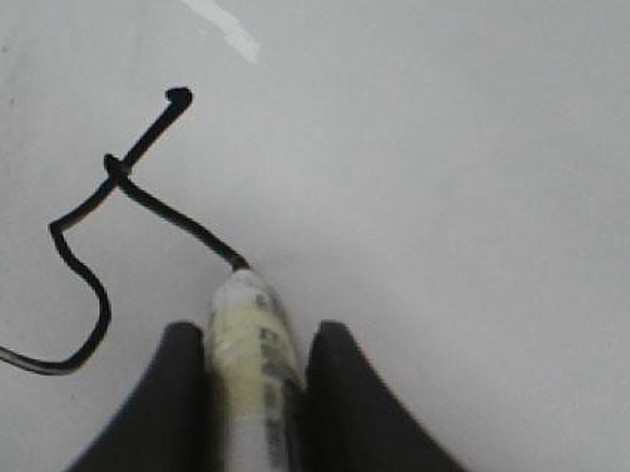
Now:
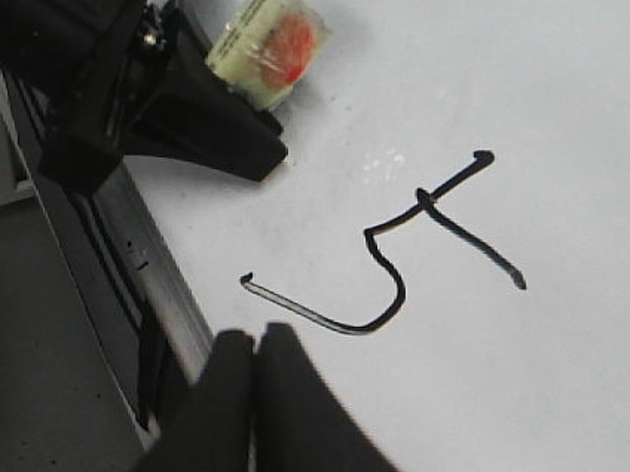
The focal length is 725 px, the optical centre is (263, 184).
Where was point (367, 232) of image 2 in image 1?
[54, 227]
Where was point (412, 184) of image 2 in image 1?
[98, 150]
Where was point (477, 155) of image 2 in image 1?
[171, 95]
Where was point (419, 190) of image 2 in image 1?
[108, 158]
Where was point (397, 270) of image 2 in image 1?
[96, 277]
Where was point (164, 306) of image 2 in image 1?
out of view
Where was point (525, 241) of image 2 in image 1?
[243, 213]
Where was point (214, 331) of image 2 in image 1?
out of view
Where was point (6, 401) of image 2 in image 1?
out of view
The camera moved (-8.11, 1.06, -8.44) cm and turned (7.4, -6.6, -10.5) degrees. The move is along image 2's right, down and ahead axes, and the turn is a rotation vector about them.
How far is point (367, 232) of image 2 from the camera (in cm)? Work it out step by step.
Same point in image 1: (54, 227)
Lens distortion: small
With the camera's turn undone = (54, 227) rotated by (-7.4, 6.6, 10.5) degrees = (127, 288)
Shift in x = 127 - 367 = -240 px
Pixels from centre = 127 - 263 = -136 px
Depth = (focal length · move right - pixels from centre · move ahead) / shift = (725 · (-8.11) - (-136) · (-8.44)) / (-240) = (-5879.75 - 1147.84) / (-240) = -7027.59 / (-240) = 29.3 cm
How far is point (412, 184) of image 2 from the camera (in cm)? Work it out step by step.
Same point in image 1: (98, 150)
Lens distortion: small
With the camera's turn undone = (98, 150) rotated by (-7.4, 6.6, 10.5) degrees = (184, 222)
Shift in x = 184 - 412 = -228 px
Pixels from centre = 184 - 263 = -79 px
Depth = (focal length · move right - pixels from centre · move ahead) / shift = (725 · (-8.11) - (-79) · (-8.44)) / (-228) = (-5879.75 - 666.76) / (-228) = -6546.51 / (-228) = 28.7 cm
